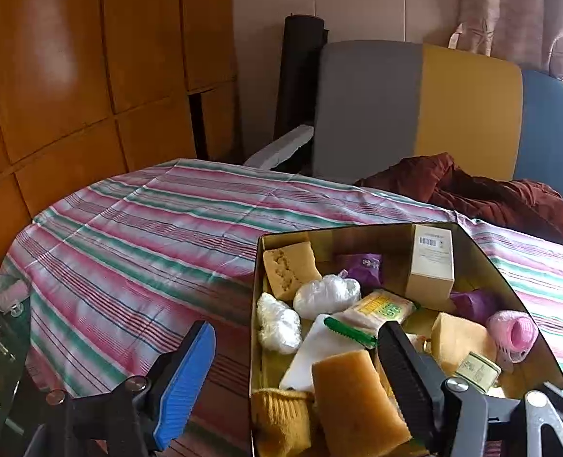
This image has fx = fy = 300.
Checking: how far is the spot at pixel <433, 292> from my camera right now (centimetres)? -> 28.6cm
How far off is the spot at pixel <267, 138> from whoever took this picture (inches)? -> 58.9in
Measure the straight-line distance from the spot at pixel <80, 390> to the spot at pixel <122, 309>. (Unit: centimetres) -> 12.6cm
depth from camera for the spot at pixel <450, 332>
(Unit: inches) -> 8.5in
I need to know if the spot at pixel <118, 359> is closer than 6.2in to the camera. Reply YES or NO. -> NO
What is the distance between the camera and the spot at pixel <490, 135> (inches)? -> 30.6in
